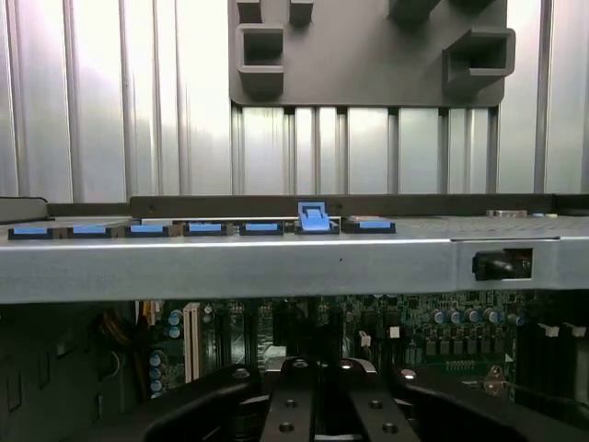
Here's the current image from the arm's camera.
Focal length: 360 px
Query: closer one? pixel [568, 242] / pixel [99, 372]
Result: pixel [568, 242]
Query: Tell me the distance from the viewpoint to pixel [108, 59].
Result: 26.6 cm
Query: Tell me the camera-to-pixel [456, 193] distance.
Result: 27.3 cm
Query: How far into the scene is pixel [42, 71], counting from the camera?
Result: 26.4 cm
